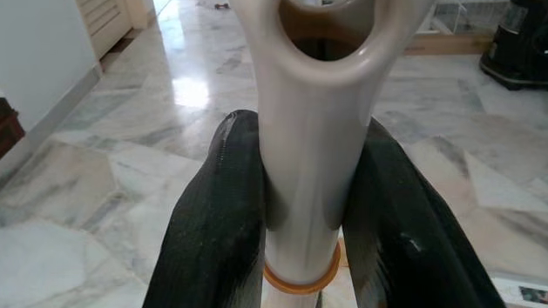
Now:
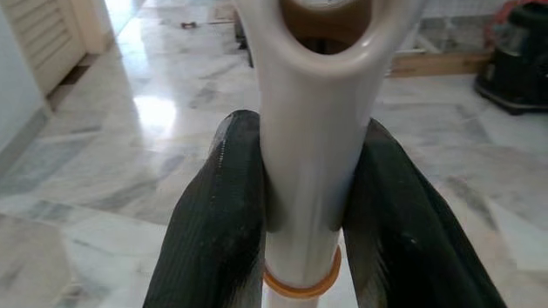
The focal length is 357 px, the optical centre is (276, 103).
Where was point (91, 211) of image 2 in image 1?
[132, 145]
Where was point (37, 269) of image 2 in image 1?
[91, 180]
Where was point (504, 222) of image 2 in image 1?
[477, 171]
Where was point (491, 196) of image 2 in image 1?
[471, 152]
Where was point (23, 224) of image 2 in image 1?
[80, 150]
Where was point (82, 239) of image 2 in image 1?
[124, 163]
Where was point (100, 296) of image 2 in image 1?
[136, 199]
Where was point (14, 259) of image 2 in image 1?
[74, 172]
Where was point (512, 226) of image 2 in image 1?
[483, 175]
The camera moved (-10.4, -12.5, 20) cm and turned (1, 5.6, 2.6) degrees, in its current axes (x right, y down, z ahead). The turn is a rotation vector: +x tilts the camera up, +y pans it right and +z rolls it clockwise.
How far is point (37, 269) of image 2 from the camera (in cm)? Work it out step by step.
Same point in image 1: (91, 180)
Lens distortion: small
With the camera's turn undone = (91, 180) rotated by (-1, -5.6, -2.6) degrees = (47, 201)
Parallax in y = 201 - 269 = -68 px
Pixels from centre = 201 - 103 = 98 px
Depth = (focal length × move down - pixels from centre × move ahead) / parallax = (357 × (-12.5) - 98 × 20) / (-68) = (-4462.5 - 1960) / (-68) = -6422.5 / (-68) = 94.4 cm
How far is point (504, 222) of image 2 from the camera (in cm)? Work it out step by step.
Same point in image 1: (477, 171)
Lens distortion: small
With the camera's turn undone = (477, 171) rotated by (-1, -5.6, -2.6) degrees = (437, 166)
Parallax in x = 437 - 504 = -67 px
Pixels from centre = 437 - 276 = 161 px
Depth = (focal length × move right - pixels from centre × move ahead) / parallax = (357 × (-10.4) - 161 × 20) / (-67) = (-3712.8 - 3220) / (-67) = -6932.8 / (-67) = 103.5 cm
